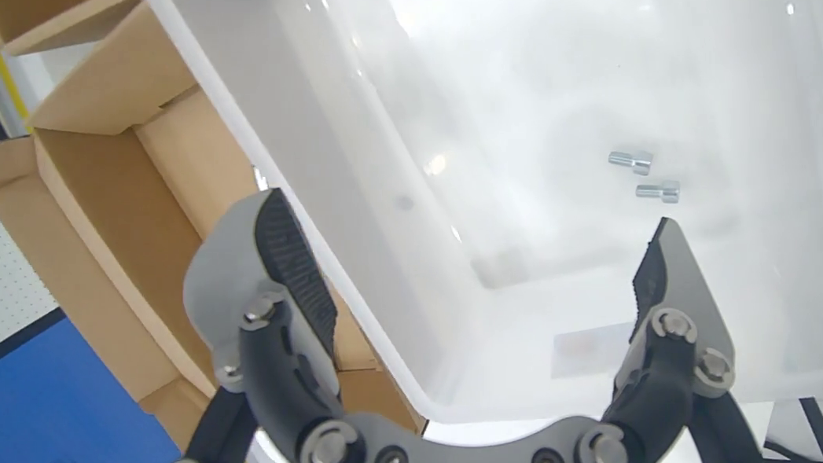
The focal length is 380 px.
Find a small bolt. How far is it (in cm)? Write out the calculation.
Position in the image: (668, 192)
Edge pixels: (636, 191), (679, 191)
Span in pixels = 679 - 636 = 43 px
True span: about 2.2 cm
Distance = focal length * true span / span in pixels = 380 * 2.2 / 43 = 19.4 cm
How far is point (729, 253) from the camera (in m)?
0.202
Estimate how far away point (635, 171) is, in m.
0.201
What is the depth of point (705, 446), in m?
0.074
